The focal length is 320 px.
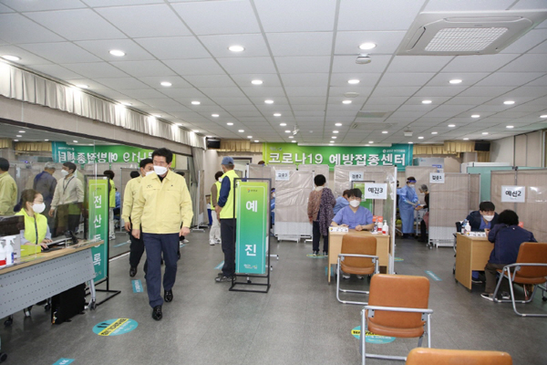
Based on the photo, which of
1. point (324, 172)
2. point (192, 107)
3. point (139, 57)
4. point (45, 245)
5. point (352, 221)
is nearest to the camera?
point (45, 245)

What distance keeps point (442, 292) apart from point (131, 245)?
4.80 m

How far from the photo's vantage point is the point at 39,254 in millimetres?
3184

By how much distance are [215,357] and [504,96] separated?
253 inches

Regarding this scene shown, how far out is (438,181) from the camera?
8094mm

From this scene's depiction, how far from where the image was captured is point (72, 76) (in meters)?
5.12

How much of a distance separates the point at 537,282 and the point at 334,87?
3946 mm

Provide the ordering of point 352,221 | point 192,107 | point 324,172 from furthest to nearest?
point 324,172
point 192,107
point 352,221

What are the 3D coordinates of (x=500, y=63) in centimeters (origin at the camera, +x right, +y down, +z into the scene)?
(298, -156, 426)

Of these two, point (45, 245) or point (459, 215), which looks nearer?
point (45, 245)

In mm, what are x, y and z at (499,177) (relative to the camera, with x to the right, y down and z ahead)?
(4151, -92, 5969)

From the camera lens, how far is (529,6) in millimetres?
2865

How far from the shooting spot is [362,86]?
17.9 ft

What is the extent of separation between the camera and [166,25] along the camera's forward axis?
3.39 m

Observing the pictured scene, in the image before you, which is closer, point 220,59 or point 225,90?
point 220,59

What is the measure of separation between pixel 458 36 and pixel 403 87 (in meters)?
2.06

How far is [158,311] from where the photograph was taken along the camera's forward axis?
3580 millimetres

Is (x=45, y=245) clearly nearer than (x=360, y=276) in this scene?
Yes

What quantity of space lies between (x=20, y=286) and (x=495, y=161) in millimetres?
14273

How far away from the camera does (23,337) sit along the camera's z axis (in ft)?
10.3

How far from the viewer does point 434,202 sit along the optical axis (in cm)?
818

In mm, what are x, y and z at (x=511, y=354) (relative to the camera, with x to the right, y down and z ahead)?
(2226, 1604, 3029)

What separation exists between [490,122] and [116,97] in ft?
30.1
